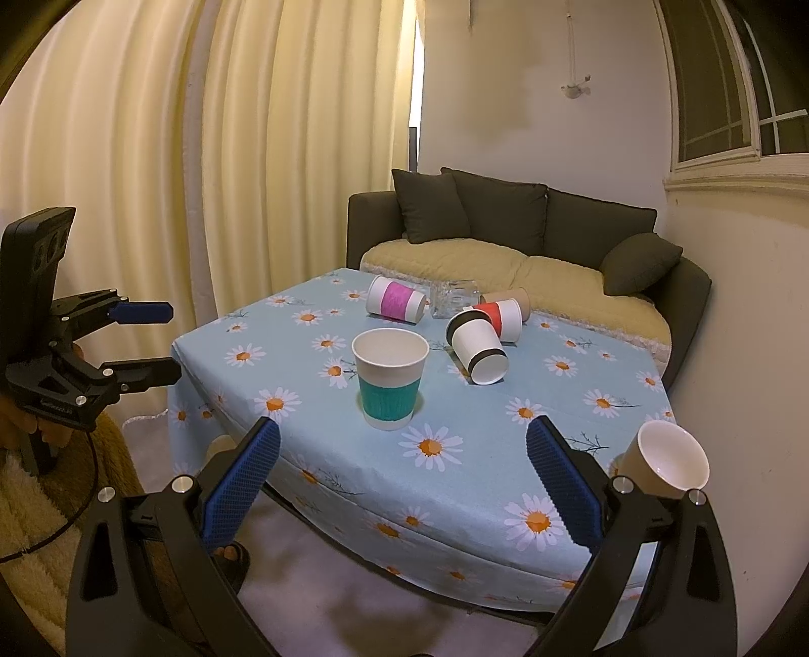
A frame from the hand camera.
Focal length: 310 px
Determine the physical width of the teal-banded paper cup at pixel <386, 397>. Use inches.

About 2.4 inches.

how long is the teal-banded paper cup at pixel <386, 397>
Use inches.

About 4.1 inches.

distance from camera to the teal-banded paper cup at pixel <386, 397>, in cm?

About 29.4 centimetres.

